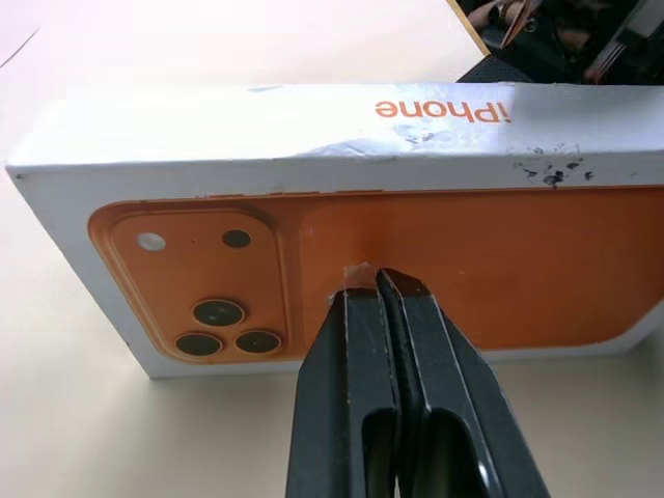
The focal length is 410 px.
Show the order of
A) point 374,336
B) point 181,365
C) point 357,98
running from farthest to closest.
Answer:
point 181,365 > point 357,98 > point 374,336

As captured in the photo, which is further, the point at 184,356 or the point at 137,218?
the point at 184,356

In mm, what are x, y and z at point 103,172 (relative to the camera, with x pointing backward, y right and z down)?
(-80, -45, -15)

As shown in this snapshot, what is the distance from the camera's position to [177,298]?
106 millimetres

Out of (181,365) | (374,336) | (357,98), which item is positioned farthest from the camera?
(181,365)

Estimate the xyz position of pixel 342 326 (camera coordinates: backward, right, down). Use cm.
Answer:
(-7.0, 0.2, 1.3)

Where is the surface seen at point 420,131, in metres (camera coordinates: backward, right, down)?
(-0.085, 0.018, -0.025)

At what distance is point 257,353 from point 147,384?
0.045m

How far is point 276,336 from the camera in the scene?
12.1 cm

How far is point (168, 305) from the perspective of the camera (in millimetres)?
108

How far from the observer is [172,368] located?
0.449 ft

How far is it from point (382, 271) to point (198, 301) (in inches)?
1.95

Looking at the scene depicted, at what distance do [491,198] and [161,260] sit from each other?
0.249 ft

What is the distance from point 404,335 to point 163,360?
0.091m

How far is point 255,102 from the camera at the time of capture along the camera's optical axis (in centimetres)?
9.4

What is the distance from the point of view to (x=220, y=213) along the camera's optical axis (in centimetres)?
8.8

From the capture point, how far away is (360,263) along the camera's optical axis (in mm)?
101

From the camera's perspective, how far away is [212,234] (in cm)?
9.2

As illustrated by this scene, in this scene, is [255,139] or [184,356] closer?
[255,139]

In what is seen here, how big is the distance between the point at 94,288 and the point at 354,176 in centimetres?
7.2

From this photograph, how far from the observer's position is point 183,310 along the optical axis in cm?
11.1

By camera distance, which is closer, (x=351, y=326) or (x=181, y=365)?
(x=351, y=326)
